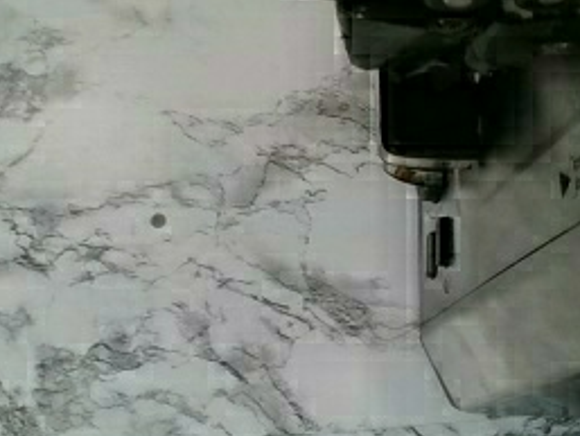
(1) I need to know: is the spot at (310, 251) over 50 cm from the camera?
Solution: No.
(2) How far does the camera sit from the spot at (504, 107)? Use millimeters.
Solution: ~172 mm.
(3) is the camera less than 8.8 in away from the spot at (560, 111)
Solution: Yes.
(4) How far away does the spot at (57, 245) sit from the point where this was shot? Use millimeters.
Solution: ~275 mm.
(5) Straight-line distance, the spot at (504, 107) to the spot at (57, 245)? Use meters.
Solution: ~0.181 m.
